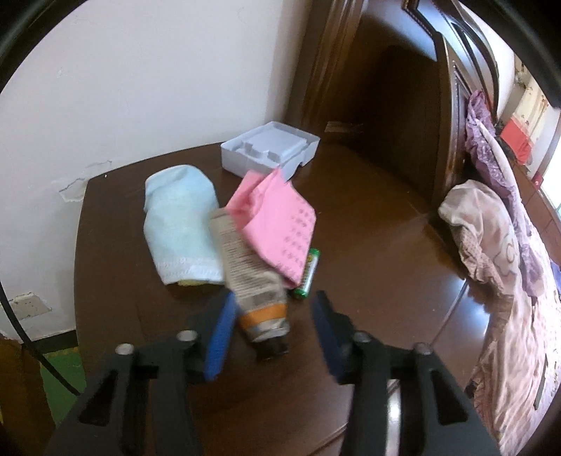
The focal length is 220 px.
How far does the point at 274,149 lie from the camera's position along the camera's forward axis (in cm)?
22.1

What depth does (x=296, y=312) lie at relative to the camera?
146 millimetres

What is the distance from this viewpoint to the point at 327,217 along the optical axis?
0.700ft

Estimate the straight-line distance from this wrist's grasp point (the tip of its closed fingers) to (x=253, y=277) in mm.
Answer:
17

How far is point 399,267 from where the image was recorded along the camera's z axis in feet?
0.613

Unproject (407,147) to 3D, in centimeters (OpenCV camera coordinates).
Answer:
(23.0, -15.6, 28.8)

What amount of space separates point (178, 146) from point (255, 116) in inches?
4.56

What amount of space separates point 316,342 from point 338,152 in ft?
0.952

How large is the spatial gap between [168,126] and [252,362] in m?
0.267

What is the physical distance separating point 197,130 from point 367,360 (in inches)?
11.54

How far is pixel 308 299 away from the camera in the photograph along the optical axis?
0.503 feet

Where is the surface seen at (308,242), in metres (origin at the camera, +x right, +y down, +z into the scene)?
(0.029, 0.002, 0.165)

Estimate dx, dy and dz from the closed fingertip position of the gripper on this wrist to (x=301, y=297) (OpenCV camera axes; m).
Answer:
(0.021, 0.006, 0.019)

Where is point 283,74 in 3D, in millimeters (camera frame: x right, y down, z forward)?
(16, -227, 231)

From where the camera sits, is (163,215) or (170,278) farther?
(163,215)

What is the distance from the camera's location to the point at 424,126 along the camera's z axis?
0.243 m

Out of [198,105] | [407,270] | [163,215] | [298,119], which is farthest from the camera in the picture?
[298,119]

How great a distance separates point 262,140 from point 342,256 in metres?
0.158

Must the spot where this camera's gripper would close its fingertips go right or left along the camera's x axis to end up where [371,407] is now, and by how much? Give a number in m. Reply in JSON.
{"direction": "right", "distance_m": 0.029}

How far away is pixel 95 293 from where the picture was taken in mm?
123

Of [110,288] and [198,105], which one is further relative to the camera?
[198,105]

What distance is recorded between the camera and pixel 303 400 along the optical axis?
0.351ft

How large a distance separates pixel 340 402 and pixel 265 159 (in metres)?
0.228

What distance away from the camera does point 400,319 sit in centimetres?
15.1

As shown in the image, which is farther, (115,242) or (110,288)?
(115,242)

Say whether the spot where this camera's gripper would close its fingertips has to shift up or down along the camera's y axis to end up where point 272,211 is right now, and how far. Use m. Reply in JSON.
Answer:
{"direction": "up", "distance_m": 0.055}

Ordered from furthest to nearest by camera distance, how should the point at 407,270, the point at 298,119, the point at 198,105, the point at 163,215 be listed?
the point at 298,119 → the point at 198,105 → the point at 407,270 → the point at 163,215
